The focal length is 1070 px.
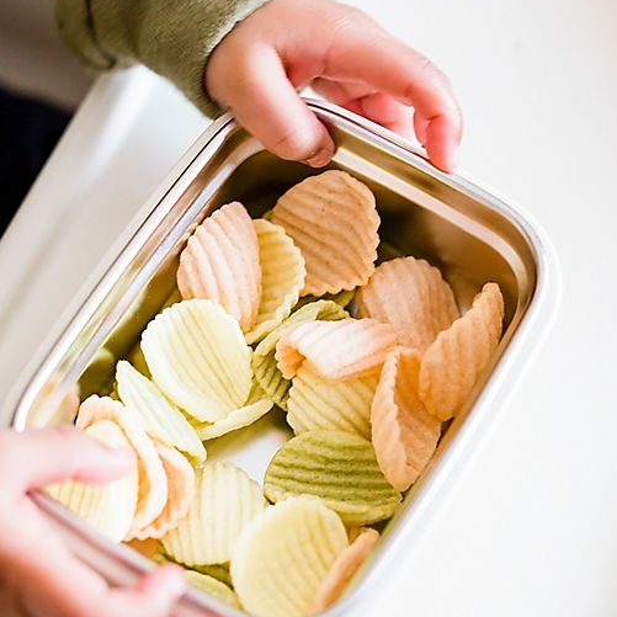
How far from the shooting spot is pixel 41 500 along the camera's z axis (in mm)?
383

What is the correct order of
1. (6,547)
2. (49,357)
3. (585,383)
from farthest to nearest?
(585,383), (49,357), (6,547)

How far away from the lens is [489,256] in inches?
19.4

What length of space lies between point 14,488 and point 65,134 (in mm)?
245

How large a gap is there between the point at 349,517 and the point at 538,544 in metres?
0.10

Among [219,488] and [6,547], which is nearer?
[6,547]

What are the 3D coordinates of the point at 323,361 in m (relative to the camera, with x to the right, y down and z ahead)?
(0.01, 0.02, 0.47)

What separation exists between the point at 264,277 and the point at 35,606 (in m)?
0.20

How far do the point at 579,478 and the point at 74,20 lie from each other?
342mm

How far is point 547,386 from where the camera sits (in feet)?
1.72

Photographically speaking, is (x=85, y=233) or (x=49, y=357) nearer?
(x=49, y=357)

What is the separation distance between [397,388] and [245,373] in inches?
2.7

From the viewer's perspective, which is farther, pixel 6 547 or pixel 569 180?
pixel 569 180

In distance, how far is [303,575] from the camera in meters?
0.43

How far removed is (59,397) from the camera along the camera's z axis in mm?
444

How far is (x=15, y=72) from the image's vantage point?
0.83m

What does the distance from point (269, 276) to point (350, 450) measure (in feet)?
0.31

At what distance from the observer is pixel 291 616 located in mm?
416

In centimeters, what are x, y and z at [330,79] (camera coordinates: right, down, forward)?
(1, -11, 54)

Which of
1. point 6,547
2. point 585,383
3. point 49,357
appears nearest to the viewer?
point 6,547

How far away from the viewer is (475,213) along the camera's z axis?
1.60 ft

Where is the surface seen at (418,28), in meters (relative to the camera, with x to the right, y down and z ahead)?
(0.06, -0.16, 0.62)

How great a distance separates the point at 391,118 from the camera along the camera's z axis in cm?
55
